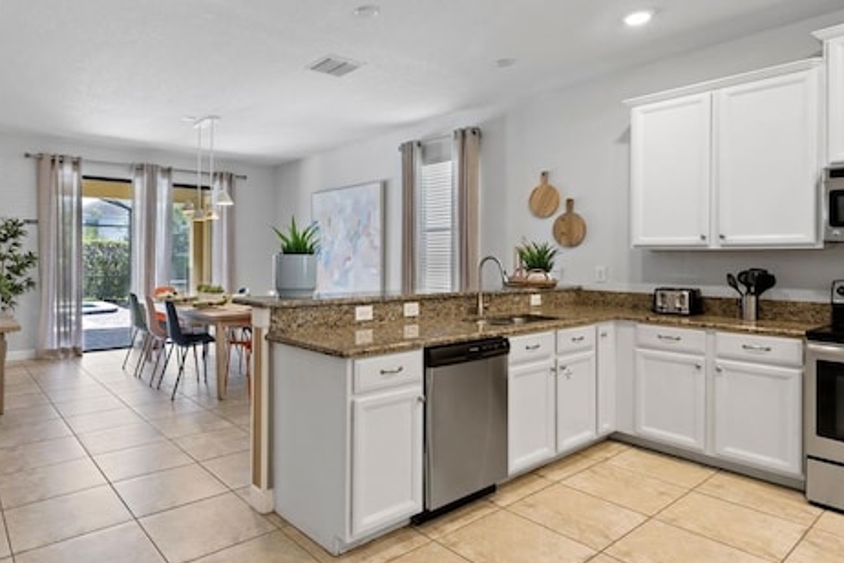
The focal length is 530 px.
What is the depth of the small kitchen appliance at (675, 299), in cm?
351.6
